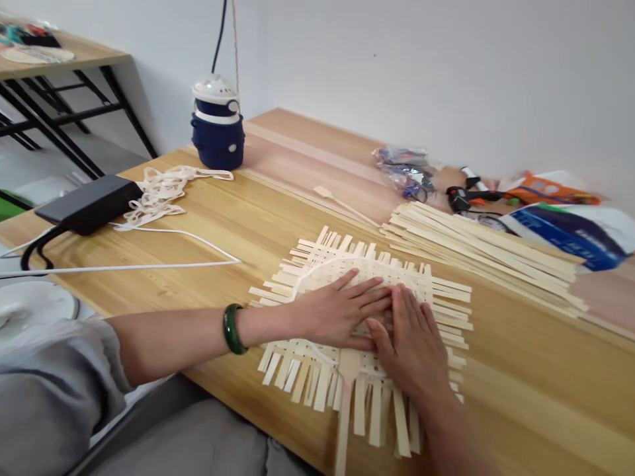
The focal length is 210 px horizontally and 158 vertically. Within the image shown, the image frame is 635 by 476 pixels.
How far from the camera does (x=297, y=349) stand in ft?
0.870

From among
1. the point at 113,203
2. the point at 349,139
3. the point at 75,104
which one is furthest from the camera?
the point at 75,104

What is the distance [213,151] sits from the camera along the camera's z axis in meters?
0.379

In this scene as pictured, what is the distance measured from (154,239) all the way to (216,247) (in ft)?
0.343

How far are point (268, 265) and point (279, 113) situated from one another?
0.635 meters

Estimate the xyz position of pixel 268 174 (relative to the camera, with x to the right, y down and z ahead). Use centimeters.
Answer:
(-11.3, -19.1, 46.2)

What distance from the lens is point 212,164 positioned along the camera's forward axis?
407 mm

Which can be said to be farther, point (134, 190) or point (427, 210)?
point (427, 210)

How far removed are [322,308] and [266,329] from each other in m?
0.083

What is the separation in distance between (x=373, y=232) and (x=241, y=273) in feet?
0.873

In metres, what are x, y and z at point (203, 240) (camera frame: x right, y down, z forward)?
(-0.192, 0.005, 0.321)

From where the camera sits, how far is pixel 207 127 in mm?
339

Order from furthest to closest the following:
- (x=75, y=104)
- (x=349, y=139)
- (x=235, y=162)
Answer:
(x=75, y=104) > (x=349, y=139) > (x=235, y=162)

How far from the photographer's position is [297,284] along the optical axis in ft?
1.036

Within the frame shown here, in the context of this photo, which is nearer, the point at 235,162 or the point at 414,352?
the point at 414,352

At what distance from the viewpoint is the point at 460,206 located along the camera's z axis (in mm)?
518

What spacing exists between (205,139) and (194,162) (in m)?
0.105

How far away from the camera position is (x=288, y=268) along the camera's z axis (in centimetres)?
32.7

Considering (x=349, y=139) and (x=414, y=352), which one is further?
(x=349, y=139)

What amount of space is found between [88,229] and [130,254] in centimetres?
9.0

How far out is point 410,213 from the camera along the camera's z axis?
448 millimetres

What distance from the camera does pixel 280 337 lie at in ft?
0.736

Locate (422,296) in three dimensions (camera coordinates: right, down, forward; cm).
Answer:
(16.1, 12.4, 36.6)
